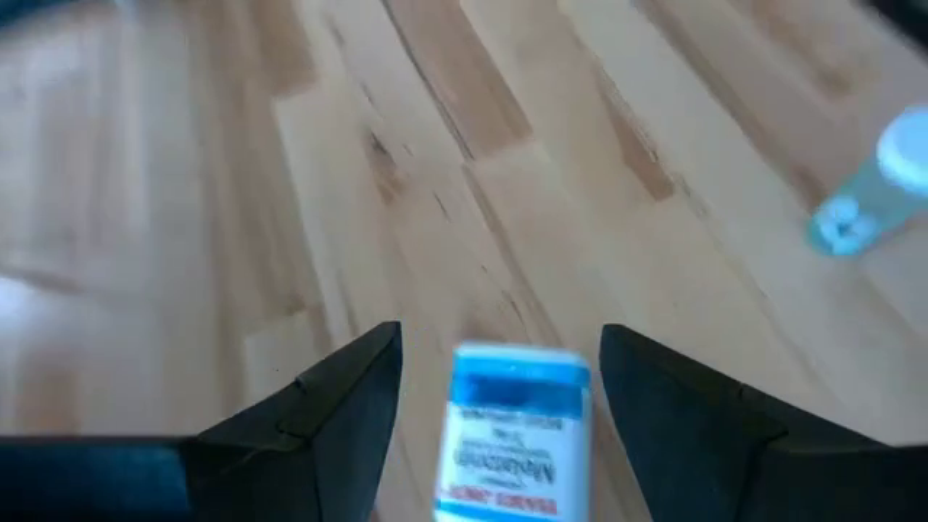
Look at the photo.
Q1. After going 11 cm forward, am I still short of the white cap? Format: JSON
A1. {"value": false}

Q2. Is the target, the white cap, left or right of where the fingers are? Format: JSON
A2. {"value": "right"}

